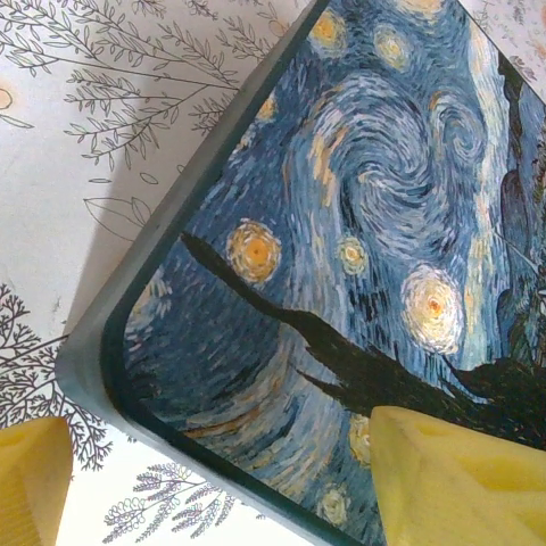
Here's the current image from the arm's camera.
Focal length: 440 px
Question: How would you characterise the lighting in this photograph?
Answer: Bright, with soft shadows

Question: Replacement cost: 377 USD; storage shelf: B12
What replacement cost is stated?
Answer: 377 USD

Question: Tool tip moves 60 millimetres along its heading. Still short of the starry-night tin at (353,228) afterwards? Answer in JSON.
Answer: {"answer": false}

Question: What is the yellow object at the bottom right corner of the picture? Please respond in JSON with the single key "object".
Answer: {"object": "gripper finger"}

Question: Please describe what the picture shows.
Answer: A rounded-cornered case or tin decorated with a swirling, Starry Night-style painting lies on a white surface patterned with botanical line drawings, with two yellow gripper fingers at the lower edge.

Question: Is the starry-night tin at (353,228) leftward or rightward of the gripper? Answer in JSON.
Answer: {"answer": "right"}

